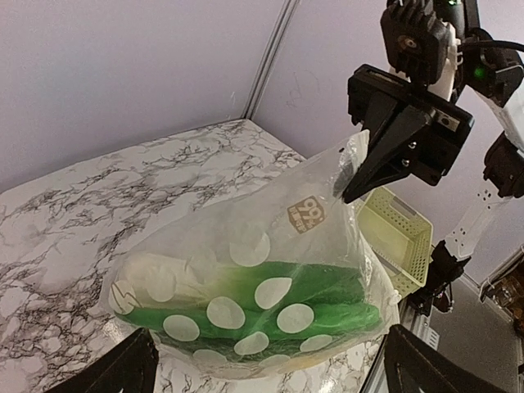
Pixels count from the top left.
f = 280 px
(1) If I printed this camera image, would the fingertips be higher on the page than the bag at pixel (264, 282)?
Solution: No.
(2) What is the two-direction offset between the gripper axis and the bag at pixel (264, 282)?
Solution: Move the gripper 3 mm left and 32 mm down.
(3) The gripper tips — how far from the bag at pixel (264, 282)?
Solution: Looks like 79 mm.
